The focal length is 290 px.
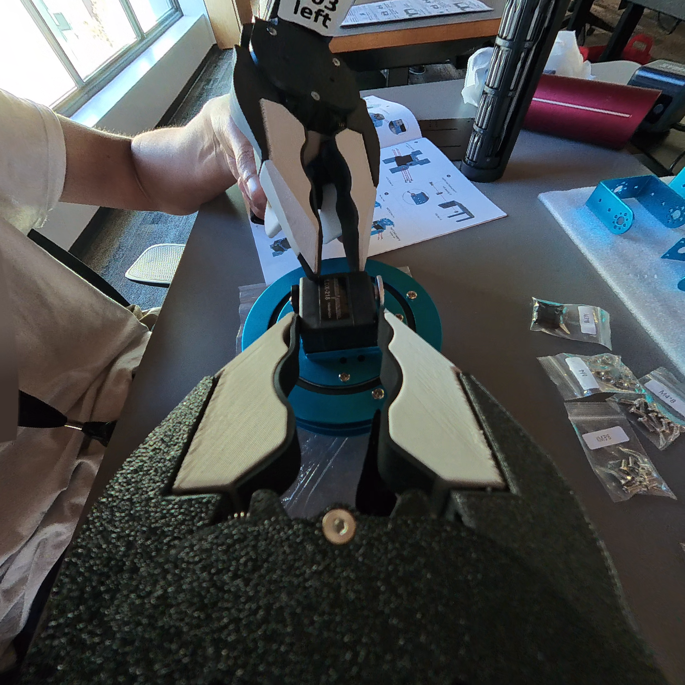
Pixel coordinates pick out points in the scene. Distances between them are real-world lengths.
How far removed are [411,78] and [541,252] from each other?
229.1cm

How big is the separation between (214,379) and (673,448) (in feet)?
0.934

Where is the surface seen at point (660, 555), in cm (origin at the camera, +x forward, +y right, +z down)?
(16.2, 18.0, 12.0)

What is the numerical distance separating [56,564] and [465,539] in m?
0.406

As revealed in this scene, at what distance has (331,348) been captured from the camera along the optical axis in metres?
0.156

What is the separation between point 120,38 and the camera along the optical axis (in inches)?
94.96

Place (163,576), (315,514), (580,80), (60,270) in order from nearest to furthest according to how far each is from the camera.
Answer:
(163,576)
(315,514)
(60,270)
(580,80)

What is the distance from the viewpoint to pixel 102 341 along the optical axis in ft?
1.131

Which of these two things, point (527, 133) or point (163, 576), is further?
point (527, 133)

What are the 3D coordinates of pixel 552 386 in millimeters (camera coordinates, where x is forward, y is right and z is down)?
(220, 161, 34)

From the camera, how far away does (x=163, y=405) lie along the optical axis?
0.780ft

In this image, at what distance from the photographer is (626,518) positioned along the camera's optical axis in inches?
6.79

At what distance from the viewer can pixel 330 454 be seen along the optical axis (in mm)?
206

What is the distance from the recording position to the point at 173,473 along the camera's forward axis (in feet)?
0.211

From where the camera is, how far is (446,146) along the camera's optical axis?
426 millimetres

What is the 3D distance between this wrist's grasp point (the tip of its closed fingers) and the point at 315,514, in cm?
13.0

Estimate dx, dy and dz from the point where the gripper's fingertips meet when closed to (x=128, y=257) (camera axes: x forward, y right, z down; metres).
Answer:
(1.398, -1.151, -0.446)

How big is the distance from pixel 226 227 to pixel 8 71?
97.55 inches

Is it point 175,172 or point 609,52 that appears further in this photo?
point 609,52

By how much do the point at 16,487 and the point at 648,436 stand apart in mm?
499

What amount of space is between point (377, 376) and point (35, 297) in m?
0.348

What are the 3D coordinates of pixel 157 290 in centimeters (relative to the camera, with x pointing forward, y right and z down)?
(139.7, -90.1, -25.1)

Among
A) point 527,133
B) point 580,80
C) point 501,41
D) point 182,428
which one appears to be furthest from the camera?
point 527,133

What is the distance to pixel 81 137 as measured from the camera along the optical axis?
0.311m

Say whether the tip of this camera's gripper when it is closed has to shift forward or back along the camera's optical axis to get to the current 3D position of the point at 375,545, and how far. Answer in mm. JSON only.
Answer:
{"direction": "back", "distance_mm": 103}

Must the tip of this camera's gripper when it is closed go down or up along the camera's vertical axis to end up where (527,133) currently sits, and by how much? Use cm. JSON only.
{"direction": "up", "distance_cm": 29.5}

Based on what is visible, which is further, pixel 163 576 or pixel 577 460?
pixel 577 460
